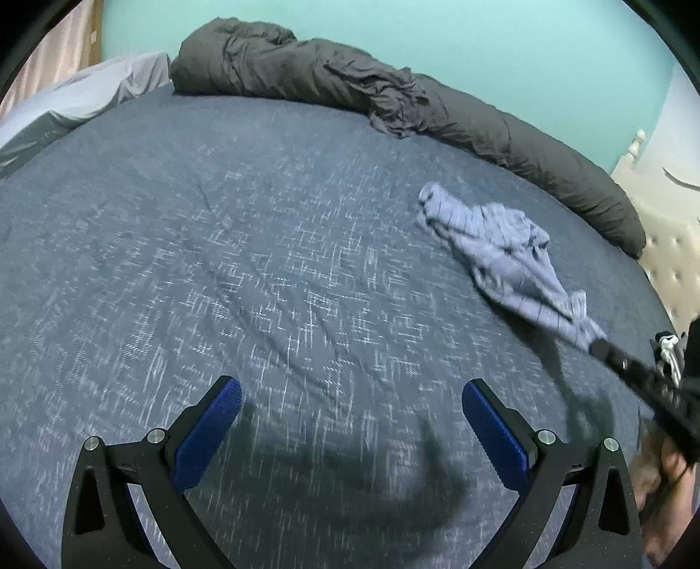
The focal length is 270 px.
Input: How far away from the viewer does the bedsheet seen at (263, 263) sit? (in mm) Tell me briefly.
Output: Approximately 209 millimetres.
Input: Checking: how far is the spot at (457, 170) from my camera right now? (in mm) Tell me briefly.
Output: Somewhere near 483 millimetres.
Input: Length of the straight line joining the spot at (412, 218) and the bedsheet seen at (263, 263)? (in mm) Tell me briefly.
Output: Close to 186 millimetres.
Input: What's the depth of the spot at (292, 416) in this frame? (in mm) Tell me briefly.
Output: The camera is 149 millimetres from the spot at (292, 416).
Input: How far away from the viewer does the spot at (412, 218) sit? (in mm) Tell me briefly.
Output: The spot at (412, 218) sits about 309 millimetres away.
Input: How much further from the camera does the spot at (240, 114) appear to be than the spot at (479, 213)? (in mm) Tell me briefly.
Output: Around 107 millimetres deeper.
Input: What's the range from the camera to the spot at (132, 356)? (in mm) Tell me briefly.
Output: It's about 134 millimetres away.
